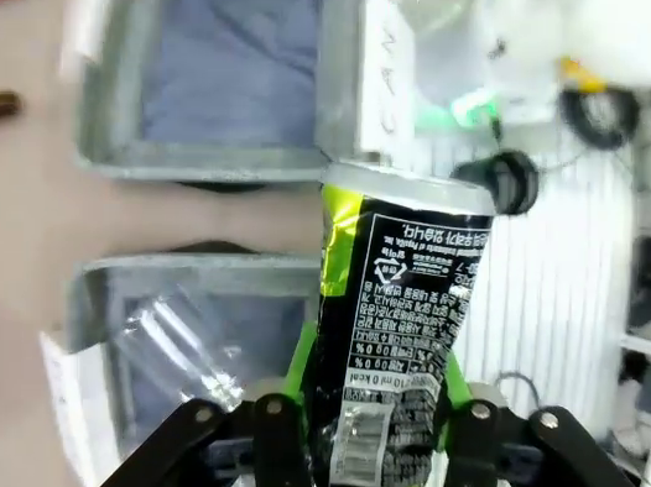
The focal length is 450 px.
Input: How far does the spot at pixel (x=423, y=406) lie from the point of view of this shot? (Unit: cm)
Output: 11 cm
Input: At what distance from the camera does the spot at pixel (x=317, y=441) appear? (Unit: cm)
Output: 12 cm
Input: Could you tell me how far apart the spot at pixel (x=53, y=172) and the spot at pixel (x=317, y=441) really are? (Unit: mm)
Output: 370 mm
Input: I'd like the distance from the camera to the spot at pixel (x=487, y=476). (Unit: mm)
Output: 80 mm
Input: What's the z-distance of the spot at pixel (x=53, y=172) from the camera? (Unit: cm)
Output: 36 cm
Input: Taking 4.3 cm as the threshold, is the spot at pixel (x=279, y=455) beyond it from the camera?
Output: yes
